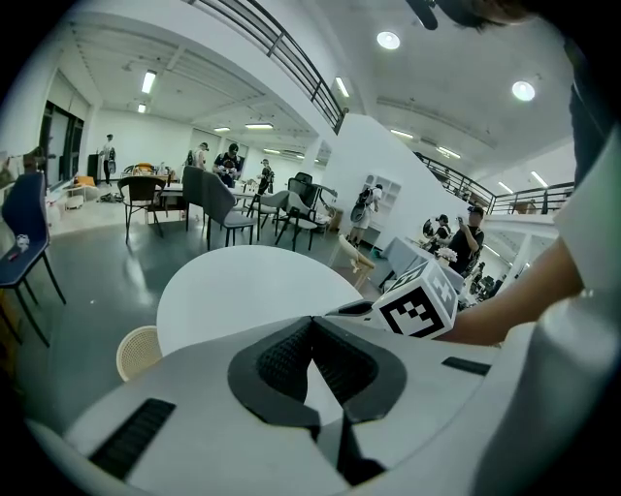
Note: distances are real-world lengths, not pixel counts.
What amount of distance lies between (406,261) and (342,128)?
4734 millimetres

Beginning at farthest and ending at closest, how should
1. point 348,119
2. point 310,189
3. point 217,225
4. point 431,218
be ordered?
point 348,119, point 431,218, point 310,189, point 217,225

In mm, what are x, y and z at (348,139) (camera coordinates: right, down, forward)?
(1216, -3327, 3969)

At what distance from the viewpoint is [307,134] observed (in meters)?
4.099

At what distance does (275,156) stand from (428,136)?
785.3cm

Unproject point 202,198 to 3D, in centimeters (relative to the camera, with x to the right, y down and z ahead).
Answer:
(-102.6, -44.3, 118.5)

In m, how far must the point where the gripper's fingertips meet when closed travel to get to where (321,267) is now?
0.431

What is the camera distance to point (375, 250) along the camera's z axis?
3767 millimetres

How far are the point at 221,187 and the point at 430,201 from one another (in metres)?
4.722

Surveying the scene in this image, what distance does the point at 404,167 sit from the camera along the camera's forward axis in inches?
135.11

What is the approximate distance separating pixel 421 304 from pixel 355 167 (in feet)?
15.493

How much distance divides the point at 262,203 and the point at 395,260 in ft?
6.266

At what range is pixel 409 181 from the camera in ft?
11.299

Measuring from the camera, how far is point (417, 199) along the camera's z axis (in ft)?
11.316

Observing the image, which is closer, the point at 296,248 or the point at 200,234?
the point at 200,234

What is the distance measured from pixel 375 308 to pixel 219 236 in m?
2.130

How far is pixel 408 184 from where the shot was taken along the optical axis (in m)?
3.475

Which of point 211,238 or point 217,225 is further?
point 217,225

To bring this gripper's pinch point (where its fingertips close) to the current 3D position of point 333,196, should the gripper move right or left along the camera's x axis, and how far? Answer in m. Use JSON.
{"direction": "right", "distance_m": 0.584}

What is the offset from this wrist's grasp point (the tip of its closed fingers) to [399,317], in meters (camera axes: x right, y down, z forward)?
(0.088, 0.025, 0.025)

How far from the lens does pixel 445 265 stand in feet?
4.196

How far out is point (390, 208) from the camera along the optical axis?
375.1 centimetres

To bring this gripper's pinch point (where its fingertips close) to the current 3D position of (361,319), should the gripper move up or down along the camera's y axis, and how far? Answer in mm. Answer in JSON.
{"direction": "down", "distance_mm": 56}

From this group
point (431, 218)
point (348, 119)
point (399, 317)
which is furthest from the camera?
point (348, 119)

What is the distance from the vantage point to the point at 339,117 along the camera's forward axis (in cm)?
398.9

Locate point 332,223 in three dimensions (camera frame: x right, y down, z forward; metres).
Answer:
(0.644, -0.617, 4.211)

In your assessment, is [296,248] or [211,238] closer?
[211,238]
